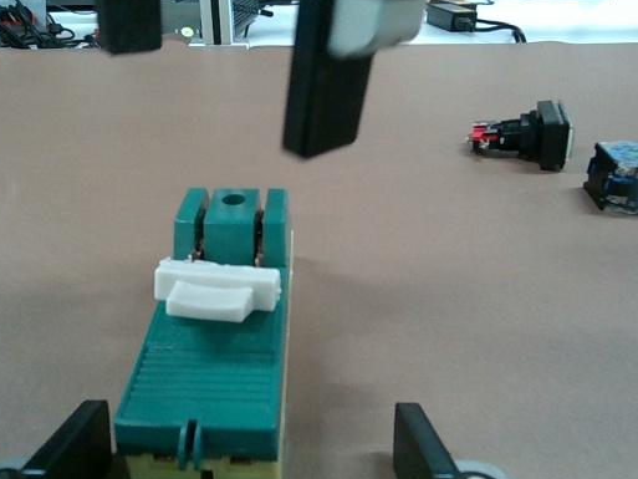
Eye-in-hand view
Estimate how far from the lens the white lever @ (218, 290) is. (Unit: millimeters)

142 millimeters.

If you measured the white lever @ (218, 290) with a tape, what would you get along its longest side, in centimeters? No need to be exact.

Around 4 centimeters, longest side.

